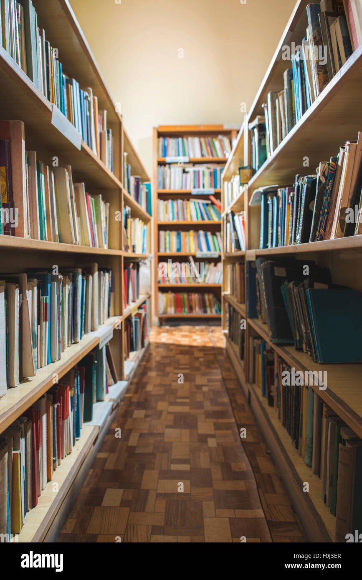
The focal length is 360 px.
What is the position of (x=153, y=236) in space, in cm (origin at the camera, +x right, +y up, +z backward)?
(-34, 66, -439)

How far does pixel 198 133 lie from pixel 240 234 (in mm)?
2514

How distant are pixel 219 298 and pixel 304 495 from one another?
12.2 ft

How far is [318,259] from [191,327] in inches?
113

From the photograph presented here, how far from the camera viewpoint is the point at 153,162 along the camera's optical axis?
4.32 meters

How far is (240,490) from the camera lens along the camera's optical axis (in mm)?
1253

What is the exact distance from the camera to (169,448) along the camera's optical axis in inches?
61.8

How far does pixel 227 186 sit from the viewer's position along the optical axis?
356cm

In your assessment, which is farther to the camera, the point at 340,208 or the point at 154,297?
the point at 154,297

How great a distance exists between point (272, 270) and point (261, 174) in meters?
0.50

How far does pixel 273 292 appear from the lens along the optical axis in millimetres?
1494

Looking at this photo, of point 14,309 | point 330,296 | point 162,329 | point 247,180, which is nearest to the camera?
point 14,309

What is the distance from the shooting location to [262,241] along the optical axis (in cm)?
186

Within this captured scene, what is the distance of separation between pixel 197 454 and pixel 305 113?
4.39 feet

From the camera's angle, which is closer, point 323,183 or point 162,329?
point 323,183

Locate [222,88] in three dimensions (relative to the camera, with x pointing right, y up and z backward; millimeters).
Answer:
(408, 1971, -3475)

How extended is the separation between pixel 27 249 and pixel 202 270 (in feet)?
11.2

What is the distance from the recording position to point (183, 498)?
121 centimetres

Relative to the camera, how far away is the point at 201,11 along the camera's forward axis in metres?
2.31

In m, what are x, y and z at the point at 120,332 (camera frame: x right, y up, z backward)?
(-0.36, -0.26, -2.12)

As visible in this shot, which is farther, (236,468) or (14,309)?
(236,468)

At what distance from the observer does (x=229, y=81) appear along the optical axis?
10.9ft

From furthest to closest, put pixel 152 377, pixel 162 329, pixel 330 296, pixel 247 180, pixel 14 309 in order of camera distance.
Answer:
1. pixel 162 329
2. pixel 152 377
3. pixel 247 180
4. pixel 330 296
5. pixel 14 309
